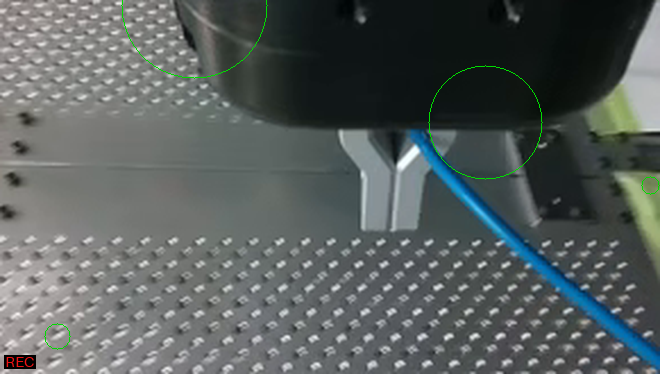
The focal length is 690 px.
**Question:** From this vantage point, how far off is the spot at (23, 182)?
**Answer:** Roughly 53.1 cm.

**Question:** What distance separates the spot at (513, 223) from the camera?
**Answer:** It's 57.4 cm away.

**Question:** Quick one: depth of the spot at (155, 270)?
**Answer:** Roughly 50.4 cm.

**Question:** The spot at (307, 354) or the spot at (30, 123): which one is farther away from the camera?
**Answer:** The spot at (30, 123), I'd say.

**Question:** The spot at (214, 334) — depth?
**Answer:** The depth is 48.2 cm.

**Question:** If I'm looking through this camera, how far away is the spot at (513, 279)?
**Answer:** Approximately 54.1 cm.

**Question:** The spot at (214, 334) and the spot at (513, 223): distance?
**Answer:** About 26.1 cm, straight-line.

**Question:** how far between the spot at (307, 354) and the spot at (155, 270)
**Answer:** Around 12.6 cm.

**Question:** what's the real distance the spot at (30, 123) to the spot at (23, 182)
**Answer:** roughly 5.9 cm

